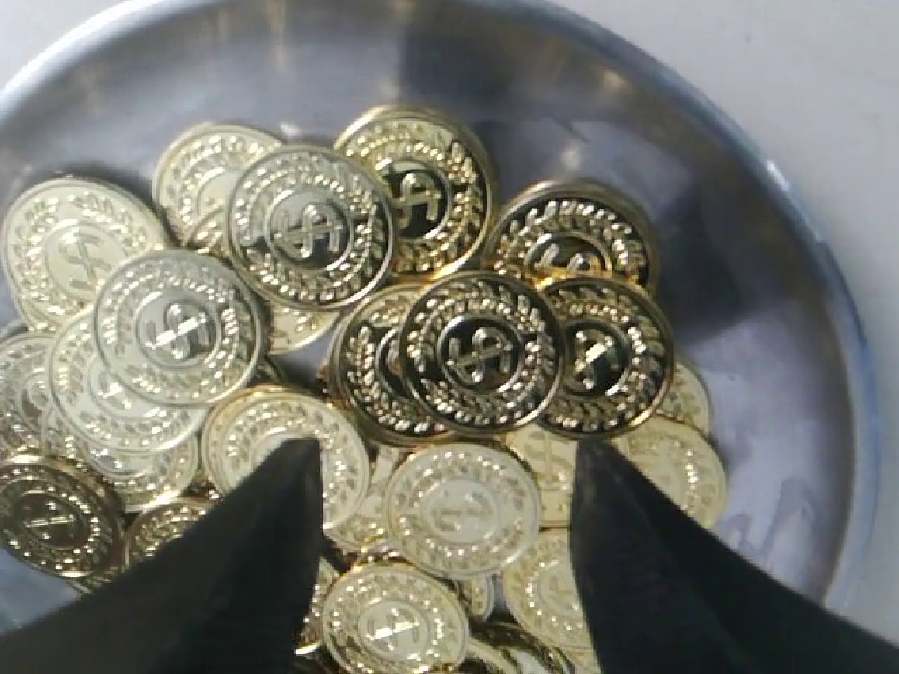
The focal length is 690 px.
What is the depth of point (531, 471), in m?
0.15
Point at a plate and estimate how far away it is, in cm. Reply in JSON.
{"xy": [563, 101], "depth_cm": 12.5}
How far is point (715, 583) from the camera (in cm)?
7.6
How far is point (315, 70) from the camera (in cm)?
12.8
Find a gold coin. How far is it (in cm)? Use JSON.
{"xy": [620, 371], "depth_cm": 13.9}
